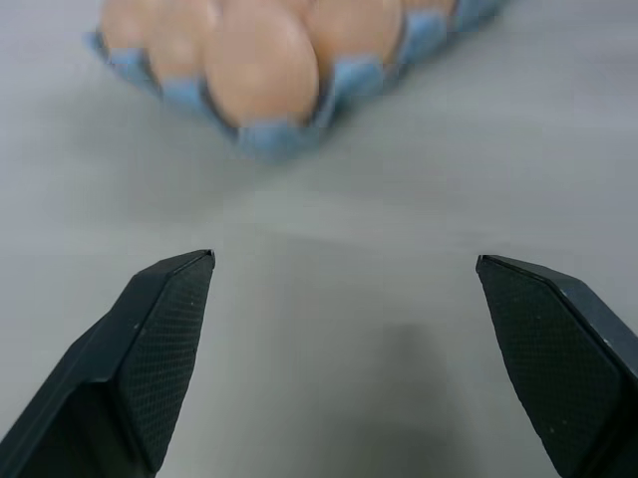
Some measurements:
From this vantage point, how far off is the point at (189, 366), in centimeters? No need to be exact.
The camera is 8 centimeters from the point at (189, 366).
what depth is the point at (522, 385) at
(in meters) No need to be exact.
Its depth is about 0.08 meters.
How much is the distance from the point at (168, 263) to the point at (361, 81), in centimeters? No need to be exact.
They're about 11 centimeters apart.
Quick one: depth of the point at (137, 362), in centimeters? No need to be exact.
It's roughly 6 centimeters from the lens.
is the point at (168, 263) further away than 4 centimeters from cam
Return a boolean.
true
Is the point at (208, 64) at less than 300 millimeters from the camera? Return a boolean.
true
